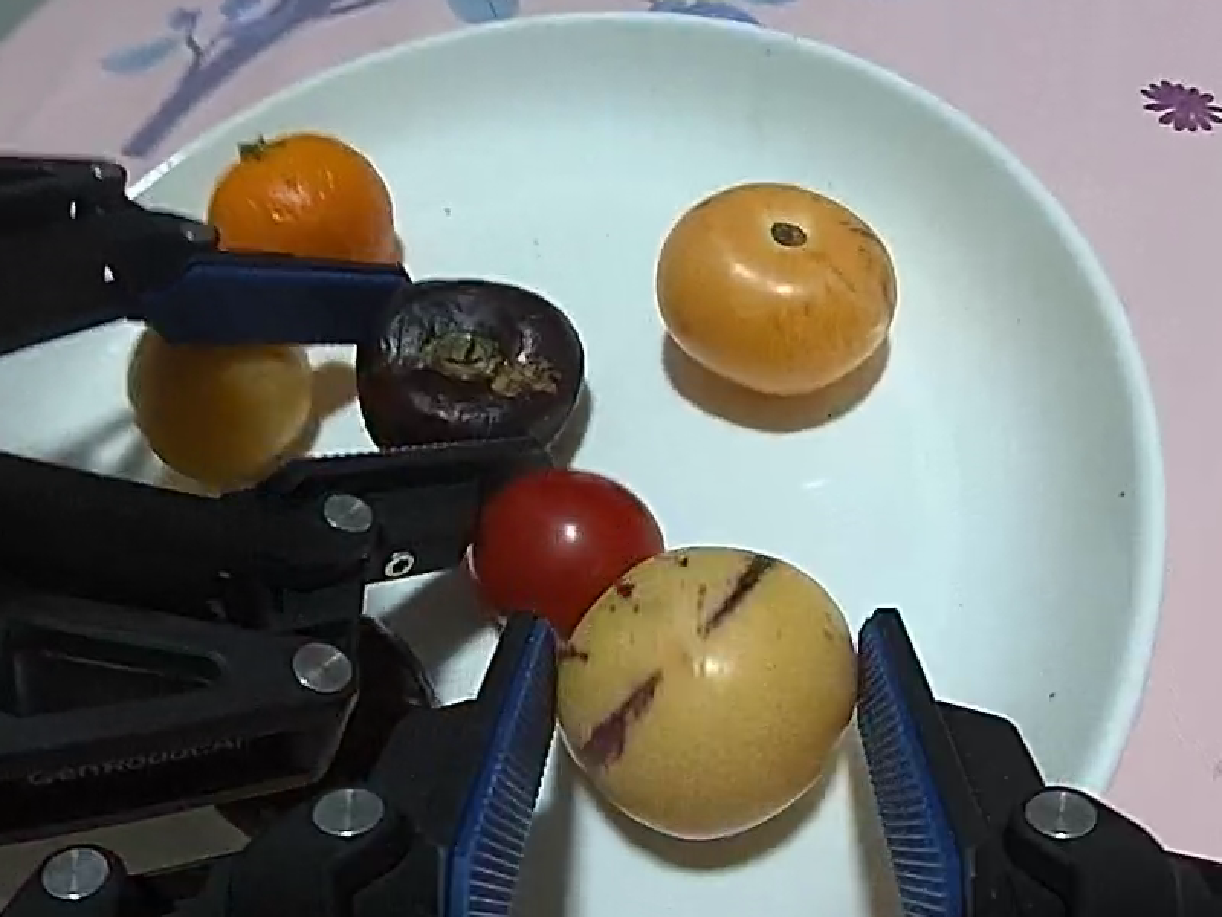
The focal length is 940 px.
If this image were projected onto a thin translucent screen, which side of the large orange seen at (290, 194) would the pale yellow fruit seen at (706, 677) seem to be on, right or left, to someone standing behind the screen?
left
Is it untrue that the pale yellow fruit seen at (706, 677) is not right of the large orange seen at (290, 194)?
yes
